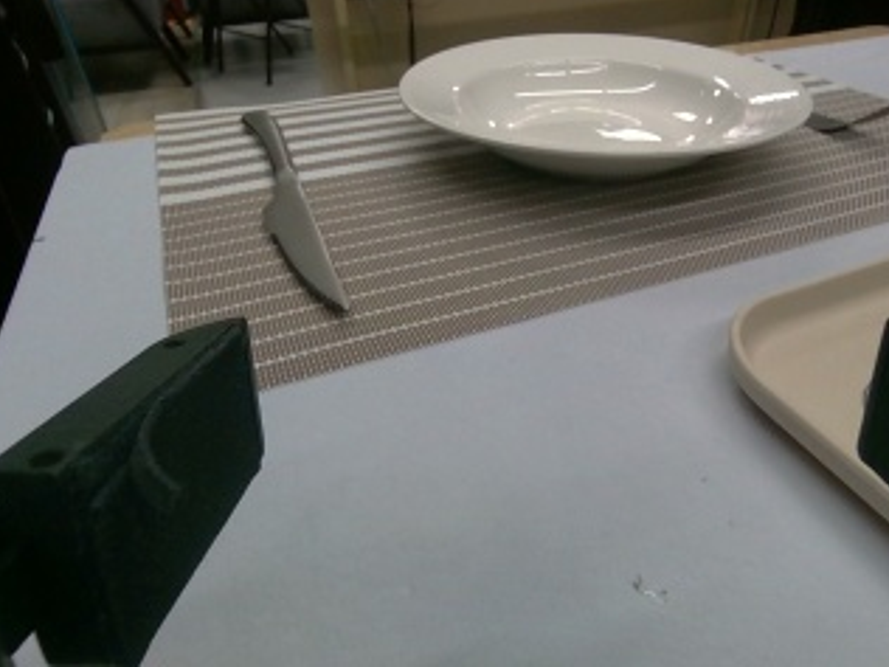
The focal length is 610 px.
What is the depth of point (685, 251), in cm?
25.3
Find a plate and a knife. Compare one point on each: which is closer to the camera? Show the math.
Plate: at (592, 105), depth ≈ 37.7 cm
Knife: at (291, 223), depth ≈ 26.6 cm
Comparison: 26.6 < 37.7
Closer to the camera: knife
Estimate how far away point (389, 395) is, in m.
0.185
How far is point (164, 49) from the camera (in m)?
2.645
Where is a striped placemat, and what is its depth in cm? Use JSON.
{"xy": [476, 243], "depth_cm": 25.9}
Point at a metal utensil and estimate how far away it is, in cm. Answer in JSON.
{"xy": [825, 125], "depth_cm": 37.3}
